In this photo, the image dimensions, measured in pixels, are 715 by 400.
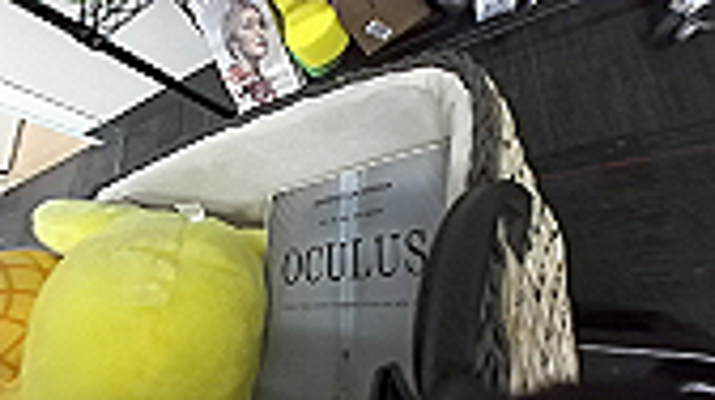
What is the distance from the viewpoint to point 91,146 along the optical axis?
195.7cm

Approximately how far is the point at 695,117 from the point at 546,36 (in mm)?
319

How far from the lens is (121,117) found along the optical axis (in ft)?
6.05

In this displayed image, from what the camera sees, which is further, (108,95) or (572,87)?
(108,95)

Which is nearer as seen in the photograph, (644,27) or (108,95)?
(644,27)

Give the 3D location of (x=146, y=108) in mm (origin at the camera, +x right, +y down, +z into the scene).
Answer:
(-926, -439, 1710)

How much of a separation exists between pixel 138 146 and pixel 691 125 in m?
1.85

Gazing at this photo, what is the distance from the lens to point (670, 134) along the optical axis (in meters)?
0.64

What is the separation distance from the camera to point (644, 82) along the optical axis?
682 millimetres

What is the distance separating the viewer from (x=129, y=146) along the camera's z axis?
171.3 cm

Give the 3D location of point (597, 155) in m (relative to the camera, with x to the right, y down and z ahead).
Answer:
(0.473, -0.091, 0.698)

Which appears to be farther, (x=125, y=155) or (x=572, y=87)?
(x=125, y=155)

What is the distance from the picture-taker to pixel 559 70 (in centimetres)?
76.9

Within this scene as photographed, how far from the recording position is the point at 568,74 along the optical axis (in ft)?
2.49

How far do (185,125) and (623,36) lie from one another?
1424 millimetres

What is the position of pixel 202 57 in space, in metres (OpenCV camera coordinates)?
(-0.585, -0.589, 1.494)

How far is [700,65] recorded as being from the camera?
642mm

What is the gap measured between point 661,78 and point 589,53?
136 mm

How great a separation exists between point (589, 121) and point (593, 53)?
0.15 meters

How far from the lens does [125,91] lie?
167.9 cm

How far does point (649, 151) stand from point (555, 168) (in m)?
0.15
